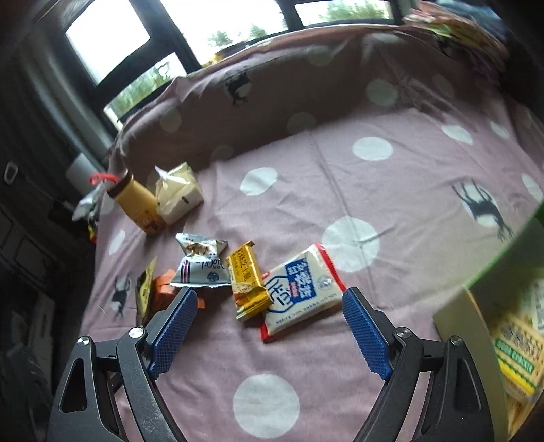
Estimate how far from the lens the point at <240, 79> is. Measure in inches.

About 15.7 in

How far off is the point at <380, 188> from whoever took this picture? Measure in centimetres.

About 25.4 cm

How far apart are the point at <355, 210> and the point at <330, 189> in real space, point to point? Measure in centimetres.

About 5.3 cm

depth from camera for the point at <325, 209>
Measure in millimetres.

About 269 mm

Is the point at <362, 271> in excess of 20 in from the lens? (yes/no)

No

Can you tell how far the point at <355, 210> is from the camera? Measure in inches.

About 9.8 in

